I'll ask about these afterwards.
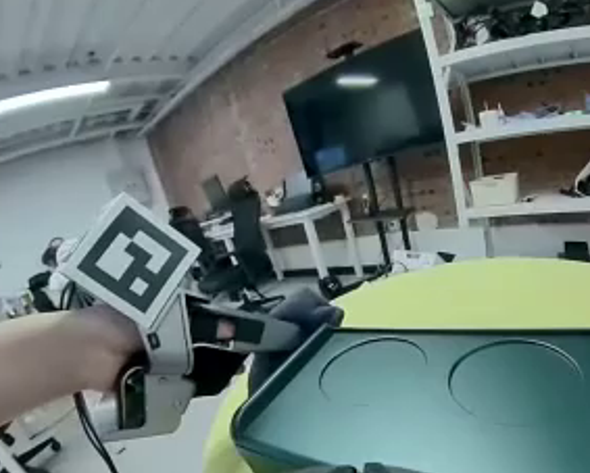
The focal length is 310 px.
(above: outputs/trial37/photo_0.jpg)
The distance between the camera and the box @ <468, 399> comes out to 0.5 ft.
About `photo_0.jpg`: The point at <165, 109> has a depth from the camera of 14.7 ft.
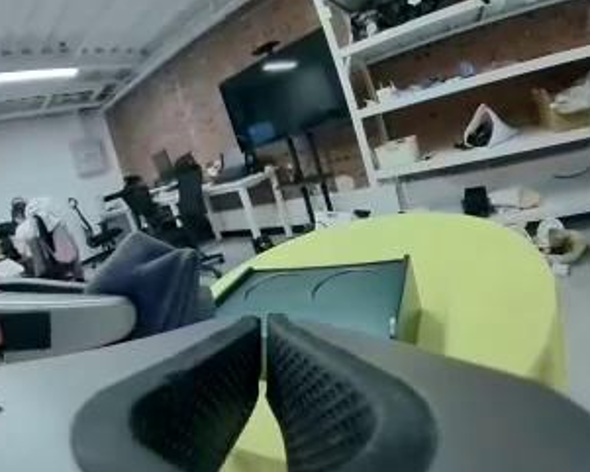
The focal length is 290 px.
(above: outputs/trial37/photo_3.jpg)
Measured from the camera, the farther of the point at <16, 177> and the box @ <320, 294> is the point at <16, 177>.
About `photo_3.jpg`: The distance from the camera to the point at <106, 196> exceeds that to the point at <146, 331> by 14.2 ft.
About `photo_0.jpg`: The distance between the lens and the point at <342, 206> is 9.2 ft.
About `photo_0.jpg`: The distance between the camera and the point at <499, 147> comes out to 6.6 ft.
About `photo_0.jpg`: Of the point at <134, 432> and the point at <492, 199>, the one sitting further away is the point at <492, 199>.
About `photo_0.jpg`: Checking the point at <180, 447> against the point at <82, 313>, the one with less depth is the point at <82, 313>.
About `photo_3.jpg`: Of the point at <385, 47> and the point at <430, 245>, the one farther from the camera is the point at <385, 47>.
